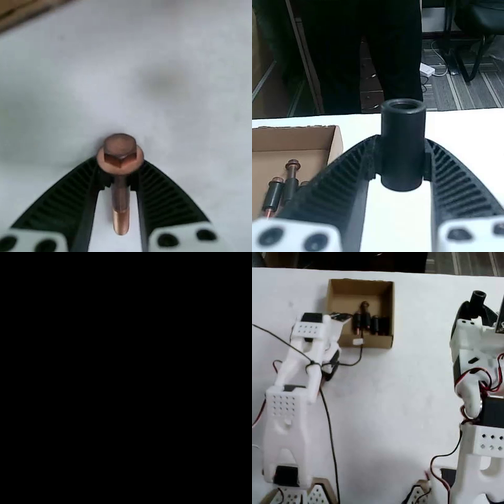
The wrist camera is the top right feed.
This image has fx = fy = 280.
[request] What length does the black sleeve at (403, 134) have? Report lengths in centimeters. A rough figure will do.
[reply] Roughly 5 centimetres at its longest.
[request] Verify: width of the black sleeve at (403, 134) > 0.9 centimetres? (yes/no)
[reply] Yes.
